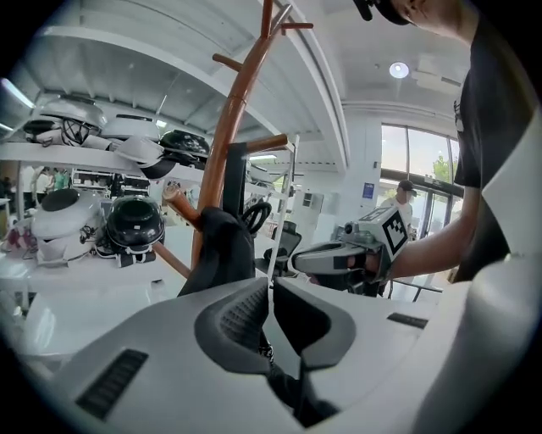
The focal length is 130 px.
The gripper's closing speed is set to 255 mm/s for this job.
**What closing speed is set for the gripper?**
255 mm/s

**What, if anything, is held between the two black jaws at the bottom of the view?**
Nothing is clearly held between the jaws.

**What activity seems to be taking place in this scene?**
Someone seems to be using hand-held grippers to handle a dark item at a wooden coat stand.

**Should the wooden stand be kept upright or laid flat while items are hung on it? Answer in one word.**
Upright

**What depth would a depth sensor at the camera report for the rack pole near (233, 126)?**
About 0.5 feet

